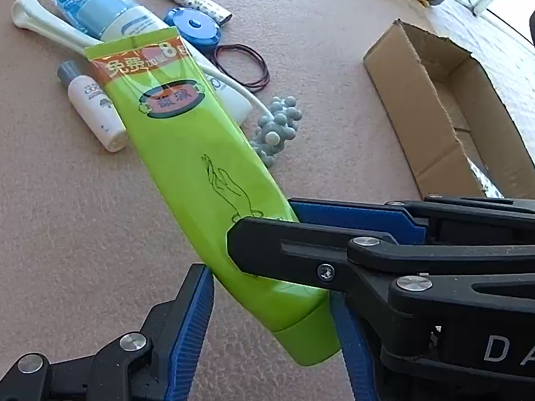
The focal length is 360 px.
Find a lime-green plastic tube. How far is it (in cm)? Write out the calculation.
Location: (201, 161)
Opposite edges: (178, 222), (264, 166)
Size in pixels = √((264 − 178)² + (222 − 166)²) = 103 px
Real size ≈ 3.9 cm
Distance = focal length × real size / size in pixels = 360 × 3.9 / 103 = 13.6 cm
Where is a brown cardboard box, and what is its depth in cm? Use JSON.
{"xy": [462, 119], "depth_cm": 41.5}
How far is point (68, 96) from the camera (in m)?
0.196
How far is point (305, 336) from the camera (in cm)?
11.8
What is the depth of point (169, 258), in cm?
19.0
